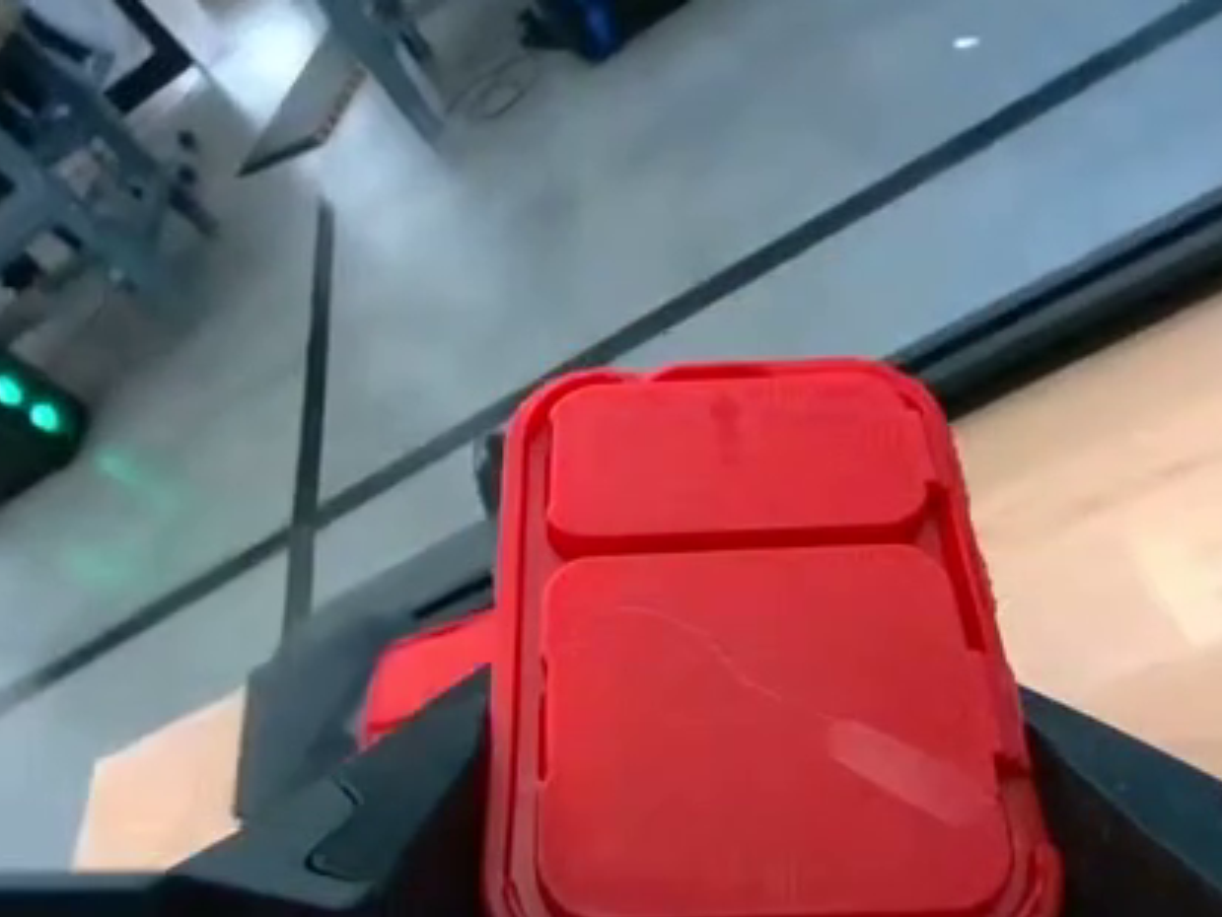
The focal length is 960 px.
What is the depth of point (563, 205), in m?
2.315
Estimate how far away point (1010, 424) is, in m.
0.296
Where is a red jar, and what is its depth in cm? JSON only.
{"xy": [764, 681], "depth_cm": 8.5}
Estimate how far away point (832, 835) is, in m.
0.077
